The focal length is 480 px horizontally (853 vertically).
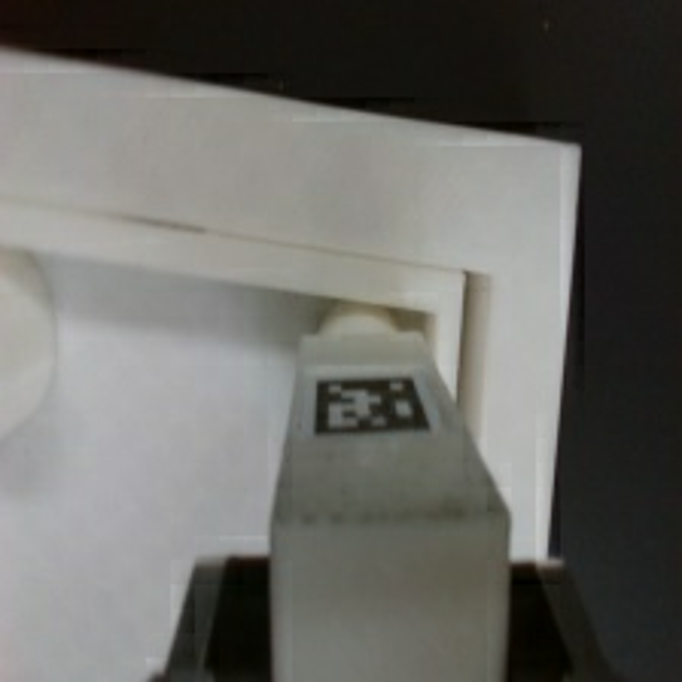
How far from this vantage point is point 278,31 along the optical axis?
0.144m

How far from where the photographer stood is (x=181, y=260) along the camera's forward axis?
4.86 inches

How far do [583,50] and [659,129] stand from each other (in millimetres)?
27

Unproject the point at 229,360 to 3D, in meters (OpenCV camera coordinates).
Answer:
(-0.037, 0.005, 0.152)

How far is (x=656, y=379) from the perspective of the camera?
15.3 cm

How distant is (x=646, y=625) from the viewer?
16.3 centimetres

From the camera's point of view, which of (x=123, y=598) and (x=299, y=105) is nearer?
(x=299, y=105)

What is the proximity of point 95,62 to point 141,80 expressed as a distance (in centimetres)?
3.9

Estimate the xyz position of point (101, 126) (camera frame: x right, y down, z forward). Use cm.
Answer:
(-6.1, -2.9, 12.0)

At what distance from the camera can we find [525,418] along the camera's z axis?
127mm

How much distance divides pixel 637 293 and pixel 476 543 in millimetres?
118

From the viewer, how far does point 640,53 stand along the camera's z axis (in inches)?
5.63

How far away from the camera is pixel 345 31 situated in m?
0.144

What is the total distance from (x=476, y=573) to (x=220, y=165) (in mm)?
87

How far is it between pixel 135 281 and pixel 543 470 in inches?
4.87

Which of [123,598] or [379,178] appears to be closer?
[379,178]

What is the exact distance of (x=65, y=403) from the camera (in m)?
0.154

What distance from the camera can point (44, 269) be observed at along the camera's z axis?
148mm

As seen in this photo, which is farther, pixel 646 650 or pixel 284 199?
pixel 646 650

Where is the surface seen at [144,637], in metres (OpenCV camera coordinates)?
(-0.068, 0.057, 0.163)

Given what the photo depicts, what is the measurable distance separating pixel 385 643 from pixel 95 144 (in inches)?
4.01
